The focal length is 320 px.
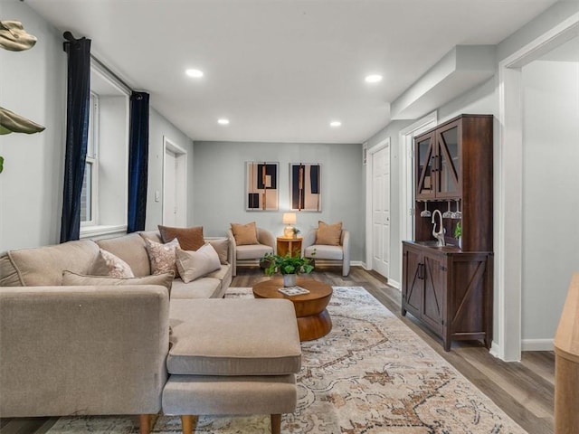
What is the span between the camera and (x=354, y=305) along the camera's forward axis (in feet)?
12.1

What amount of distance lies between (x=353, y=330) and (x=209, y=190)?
167 inches

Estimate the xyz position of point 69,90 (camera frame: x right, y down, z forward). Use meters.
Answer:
(-1.60, -0.92, 2.29)

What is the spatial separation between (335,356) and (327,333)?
413 millimetres

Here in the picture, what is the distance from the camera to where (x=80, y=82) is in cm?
232

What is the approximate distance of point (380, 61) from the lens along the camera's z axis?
2.77 metres

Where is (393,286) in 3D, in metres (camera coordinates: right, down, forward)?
(1.52, 1.01, 4.62)

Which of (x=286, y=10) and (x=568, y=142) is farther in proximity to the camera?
(x=568, y=142)

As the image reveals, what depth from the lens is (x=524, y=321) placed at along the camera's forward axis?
255 centimetres

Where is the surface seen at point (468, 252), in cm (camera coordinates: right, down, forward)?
(146, 29, 257)

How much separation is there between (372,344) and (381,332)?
312mm

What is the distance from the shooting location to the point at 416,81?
318 centimetres

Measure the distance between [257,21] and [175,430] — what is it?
2518mm

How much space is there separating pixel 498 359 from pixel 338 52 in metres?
2.74

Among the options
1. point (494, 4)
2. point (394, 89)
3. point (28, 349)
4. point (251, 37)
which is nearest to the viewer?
point (28, 349)

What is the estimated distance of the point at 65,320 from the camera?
1.37 meters

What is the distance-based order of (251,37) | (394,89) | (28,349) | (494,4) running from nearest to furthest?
(28,349), (494,4), (251,37), (394,89)

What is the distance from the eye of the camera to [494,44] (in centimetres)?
251

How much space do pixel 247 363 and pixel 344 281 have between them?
3703mm

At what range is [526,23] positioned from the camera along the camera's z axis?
221 centimetres

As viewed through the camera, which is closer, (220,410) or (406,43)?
(220,410)

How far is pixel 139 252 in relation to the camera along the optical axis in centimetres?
282

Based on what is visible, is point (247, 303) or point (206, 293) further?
point (206, 293)
